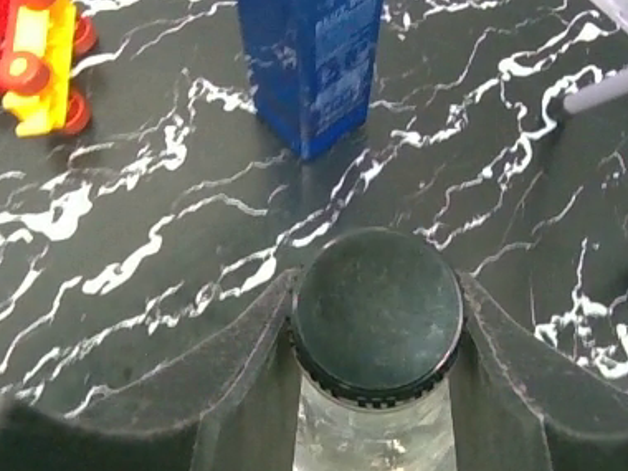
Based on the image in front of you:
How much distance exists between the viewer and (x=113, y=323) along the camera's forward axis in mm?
401

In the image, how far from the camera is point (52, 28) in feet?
1.394

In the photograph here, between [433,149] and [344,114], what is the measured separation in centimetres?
7.2

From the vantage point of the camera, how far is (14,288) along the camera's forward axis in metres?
0.409

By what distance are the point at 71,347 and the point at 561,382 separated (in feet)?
1.186

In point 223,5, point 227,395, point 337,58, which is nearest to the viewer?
point 227,395

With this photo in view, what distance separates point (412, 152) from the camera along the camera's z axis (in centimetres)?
44.1

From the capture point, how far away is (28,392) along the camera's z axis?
38.8cm

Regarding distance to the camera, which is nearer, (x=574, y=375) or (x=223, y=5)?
(x=574, y=375)

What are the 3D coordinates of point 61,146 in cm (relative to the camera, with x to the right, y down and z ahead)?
(-16.5, -5.9, 44.3)

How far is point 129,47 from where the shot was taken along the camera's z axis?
471 mm

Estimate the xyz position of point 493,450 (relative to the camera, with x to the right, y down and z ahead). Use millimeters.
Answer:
(25, 29, 88)

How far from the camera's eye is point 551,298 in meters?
0.405

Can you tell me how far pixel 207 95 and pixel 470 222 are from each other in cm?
20.1

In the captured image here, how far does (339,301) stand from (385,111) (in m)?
0.349

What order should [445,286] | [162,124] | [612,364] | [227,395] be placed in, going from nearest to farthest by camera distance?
[227,395] → [445,286] → [612,364] → [162,124]

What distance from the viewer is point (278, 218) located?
42.4cm

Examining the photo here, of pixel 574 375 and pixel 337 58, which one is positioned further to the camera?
pixel 337 58

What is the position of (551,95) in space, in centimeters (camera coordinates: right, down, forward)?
(17.5, -10.3, 45.8)

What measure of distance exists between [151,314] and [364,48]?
202mm

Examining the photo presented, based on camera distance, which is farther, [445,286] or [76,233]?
[76,233]

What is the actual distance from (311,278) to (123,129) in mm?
356

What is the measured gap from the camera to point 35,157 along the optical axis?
44.0cm
